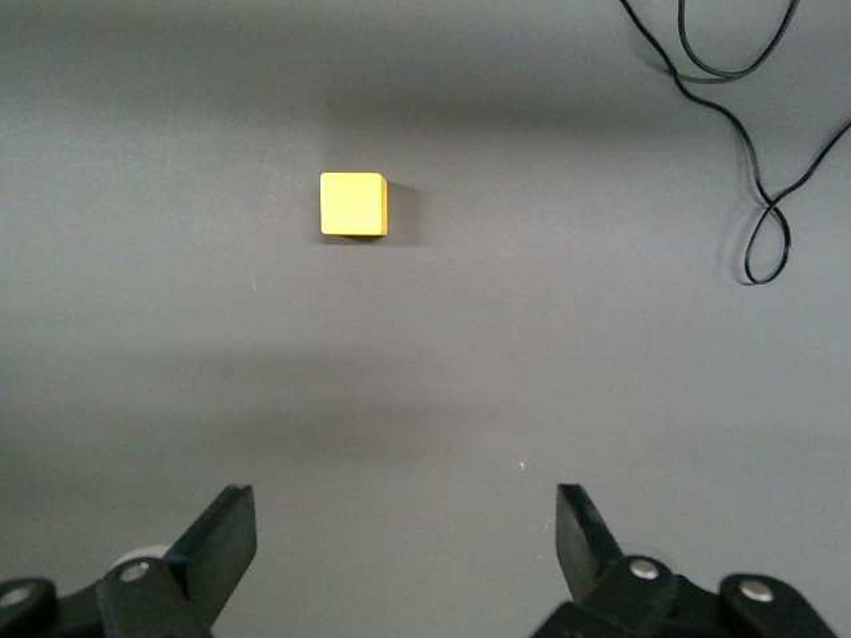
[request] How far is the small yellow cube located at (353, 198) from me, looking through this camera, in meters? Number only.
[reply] 0.419
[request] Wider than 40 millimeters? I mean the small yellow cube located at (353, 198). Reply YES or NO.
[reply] YES
